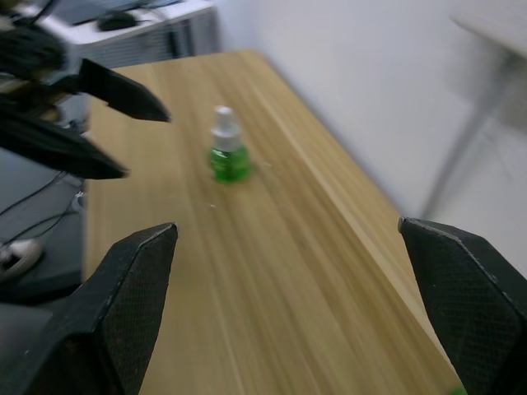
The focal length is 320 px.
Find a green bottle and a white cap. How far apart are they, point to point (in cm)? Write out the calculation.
Green bottle: pixel (229, 155), depth ≈ 34.2 cm
White cap: pixel (226, 131), depth ≈ 32.0 cm
Offset in the image plane ≈ 2.2 cm
Depth offset = 34.2 − 32.0 = 2.2 cm
Distance = √(offset in the image plane² + depth offset²) = √(2.2² + 2.2²) = 3.1 cm
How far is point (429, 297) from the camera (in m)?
0.087
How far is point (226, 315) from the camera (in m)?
0.269
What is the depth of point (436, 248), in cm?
8.3
